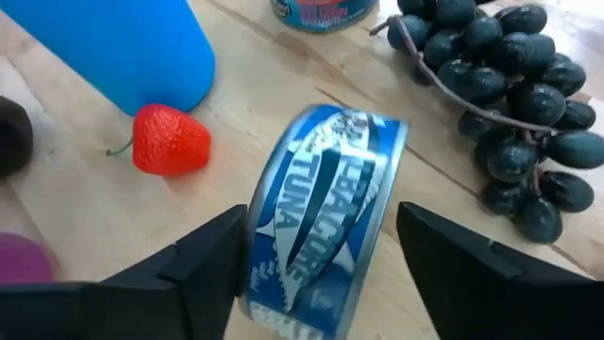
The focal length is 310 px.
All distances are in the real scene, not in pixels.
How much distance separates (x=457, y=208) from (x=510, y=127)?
45 mm

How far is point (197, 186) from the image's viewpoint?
178 millimetres

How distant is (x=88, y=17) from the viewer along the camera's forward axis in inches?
4.90

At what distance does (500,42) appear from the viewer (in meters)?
0.138

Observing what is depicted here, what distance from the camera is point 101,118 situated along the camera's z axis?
20.7cm

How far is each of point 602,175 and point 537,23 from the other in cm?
8.1

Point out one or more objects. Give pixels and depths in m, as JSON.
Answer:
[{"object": "tuna can", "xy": [321, 217], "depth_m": 0.075}, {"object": "grapes", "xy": [495, 94], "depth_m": 0.134}, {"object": "blue cup", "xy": [112, 46], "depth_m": 0.140}]

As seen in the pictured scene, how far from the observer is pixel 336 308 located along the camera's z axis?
7.6 cm

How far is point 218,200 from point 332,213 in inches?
4.38

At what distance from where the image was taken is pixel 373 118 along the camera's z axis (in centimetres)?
9.5

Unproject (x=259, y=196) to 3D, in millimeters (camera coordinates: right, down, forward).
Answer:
(-11, 8, 82)

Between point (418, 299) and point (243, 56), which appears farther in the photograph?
point (243, 56)

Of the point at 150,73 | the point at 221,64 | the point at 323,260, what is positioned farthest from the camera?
the point at 221,64

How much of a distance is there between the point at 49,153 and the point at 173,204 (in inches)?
4.03

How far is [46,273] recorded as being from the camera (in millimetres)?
161

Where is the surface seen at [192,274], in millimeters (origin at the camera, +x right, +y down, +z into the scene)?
(-22, 22, 64)

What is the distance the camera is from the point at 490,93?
0.439ft
